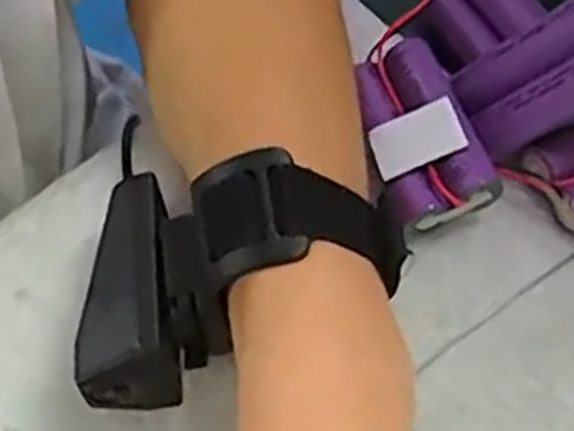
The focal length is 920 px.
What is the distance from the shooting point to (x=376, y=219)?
0.256 meters

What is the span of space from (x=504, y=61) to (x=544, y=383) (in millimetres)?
107

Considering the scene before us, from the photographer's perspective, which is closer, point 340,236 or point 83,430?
point 340,236

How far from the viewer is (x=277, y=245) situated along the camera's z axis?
0.241 m

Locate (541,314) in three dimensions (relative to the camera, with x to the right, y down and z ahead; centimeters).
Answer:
(8.5, 3.3, 30.8)

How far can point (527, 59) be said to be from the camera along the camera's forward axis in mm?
303

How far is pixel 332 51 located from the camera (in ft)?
0.982

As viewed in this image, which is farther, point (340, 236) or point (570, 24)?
point (570, 24)

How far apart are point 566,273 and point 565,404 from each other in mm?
45

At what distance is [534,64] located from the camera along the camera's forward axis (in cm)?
30.2

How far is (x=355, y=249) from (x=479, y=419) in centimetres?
8.1

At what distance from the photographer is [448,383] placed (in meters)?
0.298

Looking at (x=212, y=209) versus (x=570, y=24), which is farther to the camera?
(x=570, y=24)

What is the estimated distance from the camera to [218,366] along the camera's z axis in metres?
0.298

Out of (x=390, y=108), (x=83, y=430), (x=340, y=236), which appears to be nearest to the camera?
(x=340, y=236)

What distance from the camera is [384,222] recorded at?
0.841 feet

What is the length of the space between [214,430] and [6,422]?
0.065 metres

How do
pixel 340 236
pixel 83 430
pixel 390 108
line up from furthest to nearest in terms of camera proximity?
pixel 390 108, pixel 83 430, pixel 340 236

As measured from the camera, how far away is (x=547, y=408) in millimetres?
295

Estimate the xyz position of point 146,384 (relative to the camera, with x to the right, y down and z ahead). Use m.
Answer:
(-0.040, 0.048, 0.263)

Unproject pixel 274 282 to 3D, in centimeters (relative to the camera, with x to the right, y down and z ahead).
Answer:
(-0.3, 1.7, 23.7)

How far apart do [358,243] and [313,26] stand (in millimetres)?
86

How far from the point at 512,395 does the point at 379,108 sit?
0.106m
